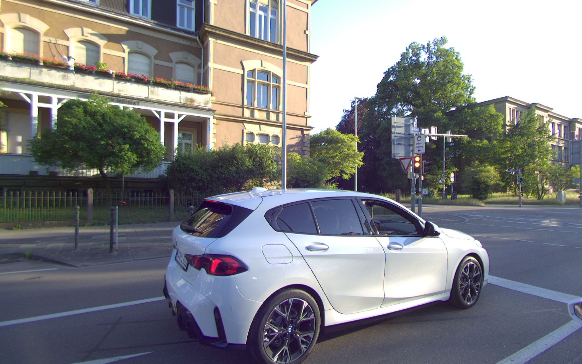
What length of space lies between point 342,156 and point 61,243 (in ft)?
57.8

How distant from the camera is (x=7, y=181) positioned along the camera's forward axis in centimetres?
1285

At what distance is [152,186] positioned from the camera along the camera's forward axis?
15981 millimetres

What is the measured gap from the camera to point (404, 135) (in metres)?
21.2

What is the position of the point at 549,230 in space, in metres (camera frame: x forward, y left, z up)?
(10.77, -9.24, -1.61)

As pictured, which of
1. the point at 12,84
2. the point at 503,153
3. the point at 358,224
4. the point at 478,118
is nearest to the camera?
the point at 358,224

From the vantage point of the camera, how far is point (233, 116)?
18.8m

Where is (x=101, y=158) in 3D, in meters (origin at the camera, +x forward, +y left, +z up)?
(11.72, 7.54, 0.97)

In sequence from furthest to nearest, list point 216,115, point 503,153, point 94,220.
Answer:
1. point 503,153
2. point 216,115
3. point 94,220

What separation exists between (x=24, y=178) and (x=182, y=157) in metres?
6.77

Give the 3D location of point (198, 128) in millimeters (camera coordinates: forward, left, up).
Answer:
(19095, 6091, 3451)

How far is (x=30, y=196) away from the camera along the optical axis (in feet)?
43.3

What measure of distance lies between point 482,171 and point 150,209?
37118mm

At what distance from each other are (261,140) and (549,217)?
55.7 ft

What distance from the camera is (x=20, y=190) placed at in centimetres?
1304

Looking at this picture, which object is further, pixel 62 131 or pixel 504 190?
pixel 504 190

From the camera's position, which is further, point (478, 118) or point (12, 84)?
point (478, 118)

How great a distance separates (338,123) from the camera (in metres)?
65.7

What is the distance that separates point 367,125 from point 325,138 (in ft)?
108

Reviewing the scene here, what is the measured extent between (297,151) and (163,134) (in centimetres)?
882

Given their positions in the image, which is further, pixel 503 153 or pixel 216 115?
pixel 503 153

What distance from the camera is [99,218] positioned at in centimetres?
1136

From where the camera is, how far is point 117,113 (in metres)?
13.3
